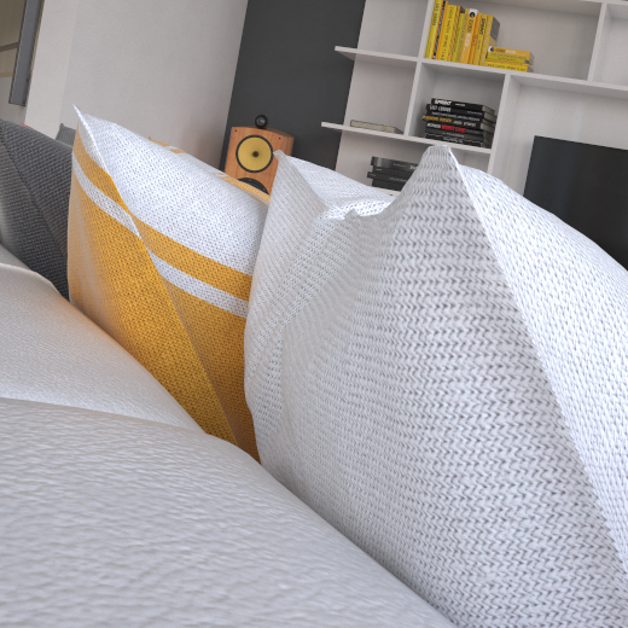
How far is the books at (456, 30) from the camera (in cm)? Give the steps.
Edges: (462, 7), (450, 61)
Actual span ≈ 25.2 cm
Span in the image = √((462 - 450)² + (61 - 7)²) = 55 px
Focal length ≈ 1070 px
Depth = focal length · actual span / span in the image = 1070 · 25.2 / 55 = 490.3 cm
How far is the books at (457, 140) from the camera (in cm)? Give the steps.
Edges: (424, 132), (490, 145)
Actual span ≈ 30.3 cm
Span in the image = √((490 - 424)² + (145 - 132)²) = 67 px
Depth = focal length · actual span / span in the image = 1070 · 30.3 / 67 = 483.9 cm
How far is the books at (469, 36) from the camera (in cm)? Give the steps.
Edges: (474, 10), (464, 63)
Actual span ≈ 24.6 cm
Span in the image = √((474 - 464)² + (63 - 10)²) = 54 px
Depth = focal length · actual span / span in the image = 1070 · 24.6 / 54 = 487.4 cm
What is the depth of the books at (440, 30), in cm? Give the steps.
Edges: (446, 1), (436, 58)
Actual span ≈ 26.4 cm
Span in the image = √((446 - 436)² + (58 - 1)²) = 58 px
Depth = focal length · actual span / span in the image = 1070 · 26.4 / 58 = 487.0 cm
